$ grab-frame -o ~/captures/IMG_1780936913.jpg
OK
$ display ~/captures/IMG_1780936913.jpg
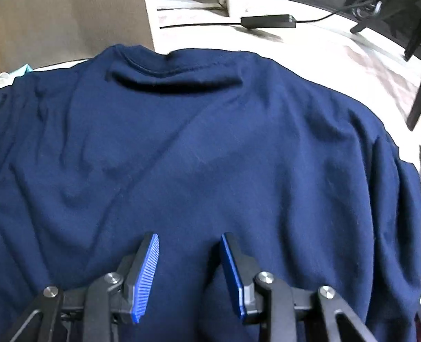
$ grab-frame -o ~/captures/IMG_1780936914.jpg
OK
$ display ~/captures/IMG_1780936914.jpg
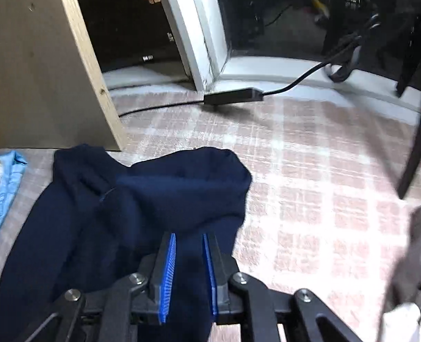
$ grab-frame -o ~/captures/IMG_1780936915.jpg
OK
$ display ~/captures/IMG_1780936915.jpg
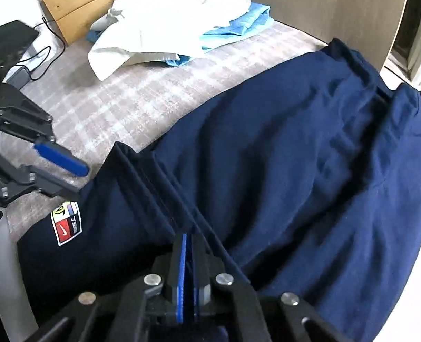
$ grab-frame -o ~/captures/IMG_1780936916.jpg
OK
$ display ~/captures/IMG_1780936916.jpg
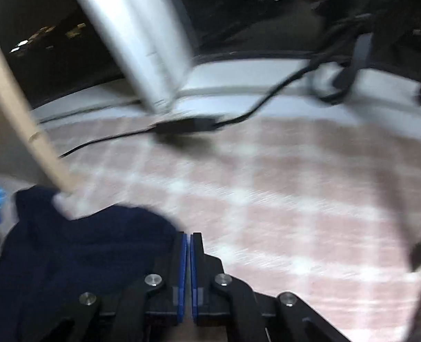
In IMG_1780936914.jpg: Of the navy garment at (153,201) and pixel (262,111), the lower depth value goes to the navy garment at (153,201).
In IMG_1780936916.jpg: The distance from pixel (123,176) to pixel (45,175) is 0.096 m.
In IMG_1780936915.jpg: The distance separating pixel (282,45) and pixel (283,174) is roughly 0.254 m.
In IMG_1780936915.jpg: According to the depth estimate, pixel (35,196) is 0.192 m from the camera.
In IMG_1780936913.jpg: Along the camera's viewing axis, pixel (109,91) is 0.190 m out.
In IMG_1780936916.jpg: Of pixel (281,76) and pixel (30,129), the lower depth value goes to pixel (30,129).
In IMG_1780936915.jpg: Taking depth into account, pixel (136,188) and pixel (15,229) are 0.194 m apart.
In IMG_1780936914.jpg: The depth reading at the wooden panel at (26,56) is 0.154 m.
